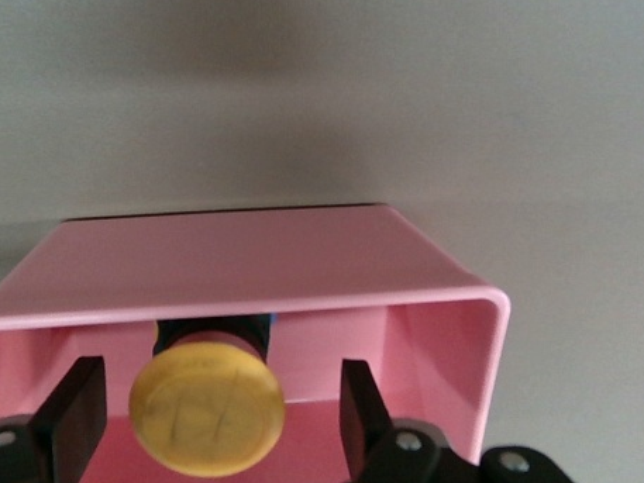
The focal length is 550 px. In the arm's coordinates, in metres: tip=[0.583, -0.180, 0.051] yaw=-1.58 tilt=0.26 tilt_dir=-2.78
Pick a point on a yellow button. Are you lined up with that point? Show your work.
Yellow button: at (206, 413)
Spot straight below the gripper: (226, 383)
Gap right in the picture: about -0.006 m
Gap up in the picture: about 0.017 m (measured in the arm's xy plane; from this camera angle, the point appears below the landing spot)
Picture right, in the arm's axes = (cos(yaw), sin(yaw)) = (cos(-1.58), sin(-1.58)) = (-0.009, -1.000)
Picture up, in the arm's axes = (-sin(yaw), cos(yaw)) = (1.000, -0.009)
Move = gap right * picture right + gap up * picture up = -0.006 * (-0.009, -1.000) + 0.017 * (1.000, -0.009) = (0.017, 0.006) m
New position = tip + move = (0.583, -0.180) + (0.017, 0.006) = (0.600, -0.174) m
Length of the move = sqrt(0.017^2 + 0.006^2) = 0.018 m
Lined up (within 0.02 m)? 0.018 < 0.02, so yes
